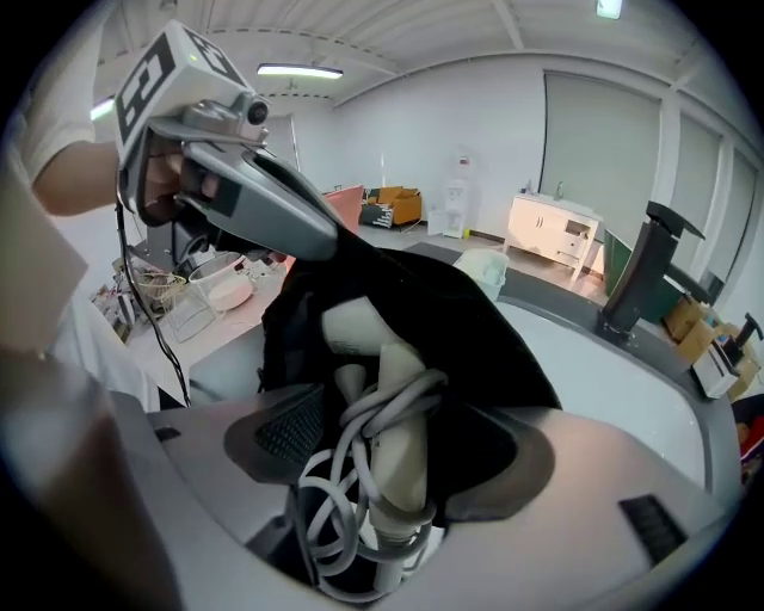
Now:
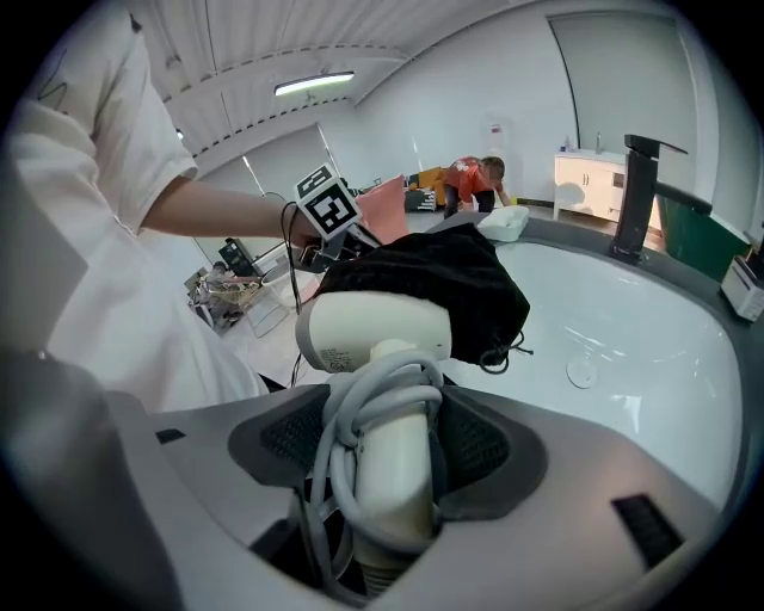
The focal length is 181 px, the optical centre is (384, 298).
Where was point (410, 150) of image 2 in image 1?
[376, 164]
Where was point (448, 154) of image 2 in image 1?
[412, 175]
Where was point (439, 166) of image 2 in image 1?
[402, 185]
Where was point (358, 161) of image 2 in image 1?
[323, 163]
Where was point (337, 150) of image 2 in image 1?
[303, 147]
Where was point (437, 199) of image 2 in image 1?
[394, 218]
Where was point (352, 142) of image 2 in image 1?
[321, 143]
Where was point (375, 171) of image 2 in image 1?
[337, 177]
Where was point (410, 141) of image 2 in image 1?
[378, 155]
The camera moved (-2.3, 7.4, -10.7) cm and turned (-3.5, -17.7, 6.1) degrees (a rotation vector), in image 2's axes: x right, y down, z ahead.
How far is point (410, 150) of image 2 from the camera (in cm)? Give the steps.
In image 1: (376, 164)
Lens distortion: too large to triangulate
Depth ≈ 306.8 cm
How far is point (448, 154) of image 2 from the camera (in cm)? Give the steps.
In image 1: (412, 175)
Lens distortion: too large to triangulate
Depth ≈ 256.0 cm
